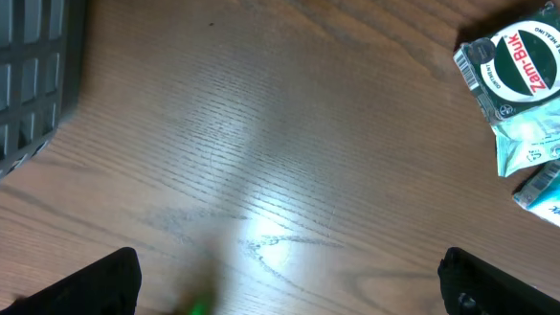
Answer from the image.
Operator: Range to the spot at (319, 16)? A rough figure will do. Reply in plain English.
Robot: Approximately 23 cm.
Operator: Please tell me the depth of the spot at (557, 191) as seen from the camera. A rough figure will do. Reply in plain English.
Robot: About 25 cm.
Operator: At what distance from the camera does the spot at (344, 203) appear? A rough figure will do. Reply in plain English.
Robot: Depth: 30 cm.
